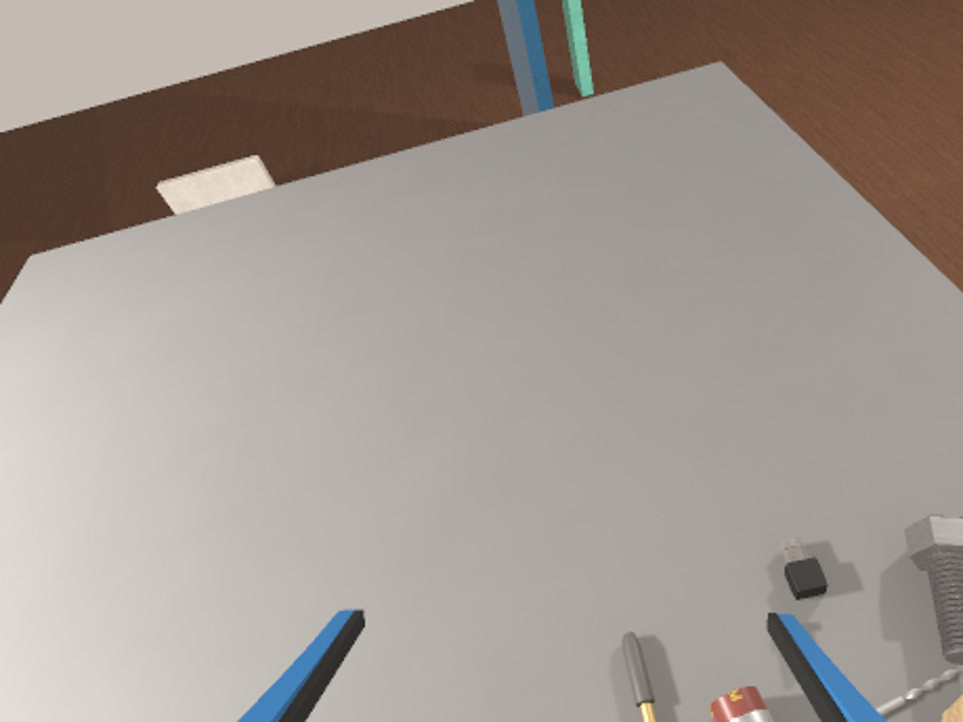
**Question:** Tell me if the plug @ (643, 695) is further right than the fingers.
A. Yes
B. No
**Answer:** A. Yes

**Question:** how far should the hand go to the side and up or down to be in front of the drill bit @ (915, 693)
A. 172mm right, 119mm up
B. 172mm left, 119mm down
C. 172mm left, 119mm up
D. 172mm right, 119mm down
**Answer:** D. 172mm right, 119mm down

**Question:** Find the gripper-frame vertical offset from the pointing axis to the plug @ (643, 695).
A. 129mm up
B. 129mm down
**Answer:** B. 129mm down

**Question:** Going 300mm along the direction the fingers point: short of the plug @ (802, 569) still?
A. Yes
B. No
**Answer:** B. No

